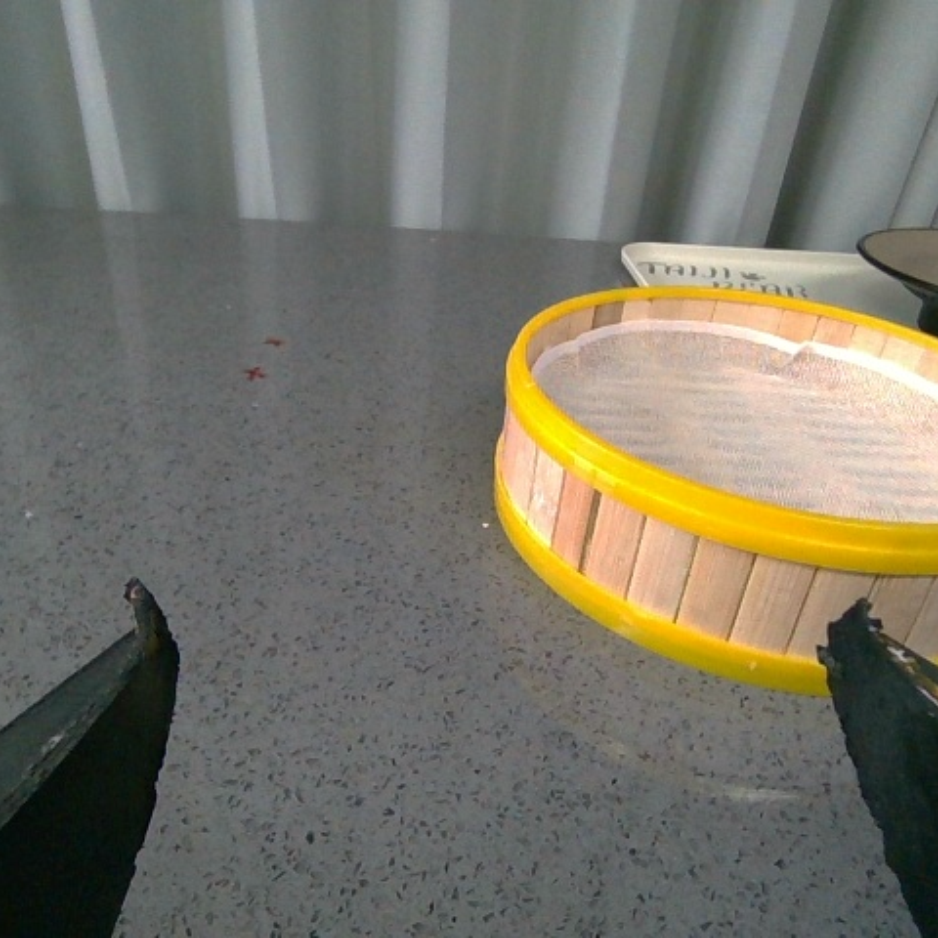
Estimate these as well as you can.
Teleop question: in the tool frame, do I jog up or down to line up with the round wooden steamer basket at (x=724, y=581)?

Go down.

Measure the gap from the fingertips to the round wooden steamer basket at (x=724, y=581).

My estimate: 6.7 inches.

